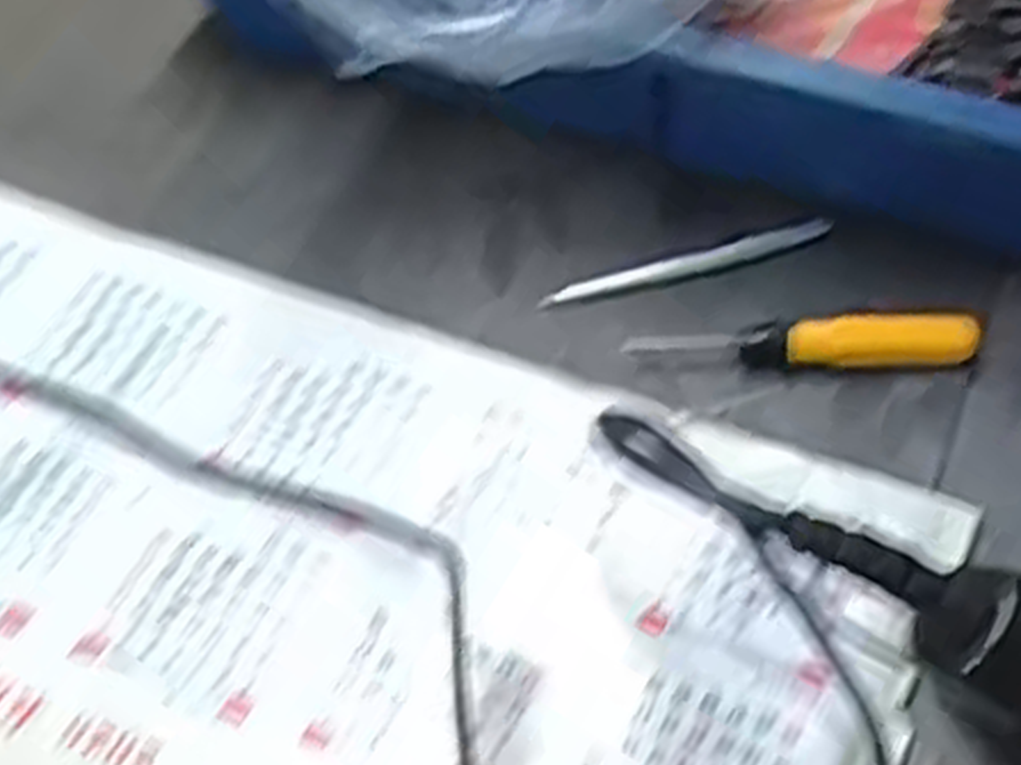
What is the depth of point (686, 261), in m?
0.499
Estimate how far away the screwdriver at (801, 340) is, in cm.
47.6
